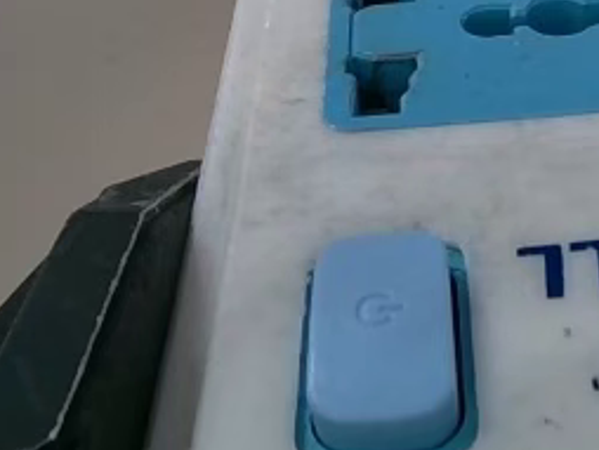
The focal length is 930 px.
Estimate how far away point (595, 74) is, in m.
0.09
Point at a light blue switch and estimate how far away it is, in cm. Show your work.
Pixel: (380, 321)
Edges: (306, 349), (457, 341)
Size in the image = sqrt((457 - 306)^2 + (349 - 341)^2) = 151 px
Real size ≈ 1.1 cm
Depth = focal length * real size / size in the image = 930 * 1.1 / 151 = 6.8 cm
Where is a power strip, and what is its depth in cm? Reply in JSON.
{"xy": [529, 314], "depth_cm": 6.9}
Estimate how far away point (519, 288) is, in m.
0.07
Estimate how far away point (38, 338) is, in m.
0.06
